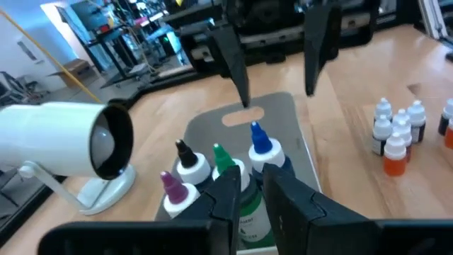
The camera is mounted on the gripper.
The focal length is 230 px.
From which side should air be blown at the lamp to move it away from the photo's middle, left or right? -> right
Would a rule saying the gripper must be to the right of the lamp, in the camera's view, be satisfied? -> yes
